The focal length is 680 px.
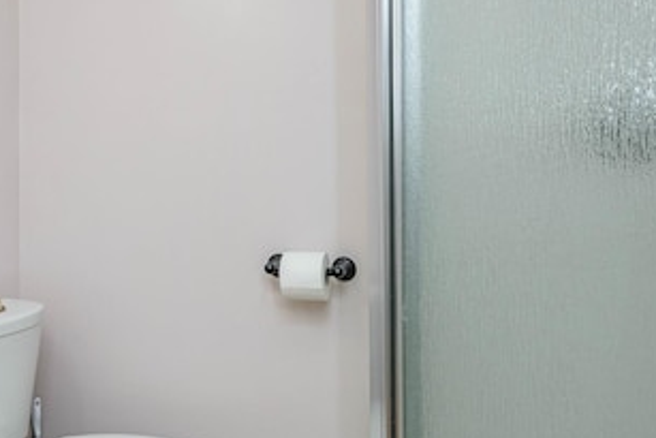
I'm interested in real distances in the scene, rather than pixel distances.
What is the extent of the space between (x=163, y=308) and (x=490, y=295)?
941 millimetres

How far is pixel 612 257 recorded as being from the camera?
1.03 m

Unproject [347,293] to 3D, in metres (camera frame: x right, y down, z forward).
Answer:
(0.04, 0.18, 1.63)

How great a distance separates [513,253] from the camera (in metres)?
1.07

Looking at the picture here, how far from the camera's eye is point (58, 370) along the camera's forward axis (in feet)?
5.84

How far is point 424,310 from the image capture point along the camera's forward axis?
1115 millimetres

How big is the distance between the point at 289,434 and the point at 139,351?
1.47 feet

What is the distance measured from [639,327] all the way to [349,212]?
0.74 metres

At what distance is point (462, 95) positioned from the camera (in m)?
1.11

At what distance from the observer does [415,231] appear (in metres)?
1.13

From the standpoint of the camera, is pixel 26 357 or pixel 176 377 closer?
pixel 26 357

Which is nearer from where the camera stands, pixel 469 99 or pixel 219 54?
pixel 469 99

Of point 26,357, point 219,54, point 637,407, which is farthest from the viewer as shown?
point 219,54

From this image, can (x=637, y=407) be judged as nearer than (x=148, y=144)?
Yes

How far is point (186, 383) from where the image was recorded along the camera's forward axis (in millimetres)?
1715

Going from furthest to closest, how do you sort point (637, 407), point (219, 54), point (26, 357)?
point (219, 54) → point (26, 357) → point (637, 407)

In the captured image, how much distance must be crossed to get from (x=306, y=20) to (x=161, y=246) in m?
0.66

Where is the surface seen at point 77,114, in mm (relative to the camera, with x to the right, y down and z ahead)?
(-681, -288, 1800)

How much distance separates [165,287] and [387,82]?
867mm

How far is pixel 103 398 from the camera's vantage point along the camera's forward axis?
69.1 inches

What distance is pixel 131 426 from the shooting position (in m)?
1.74

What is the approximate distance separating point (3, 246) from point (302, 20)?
979mm

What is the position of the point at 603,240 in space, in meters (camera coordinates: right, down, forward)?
(0.37, 0.03, 1.03)
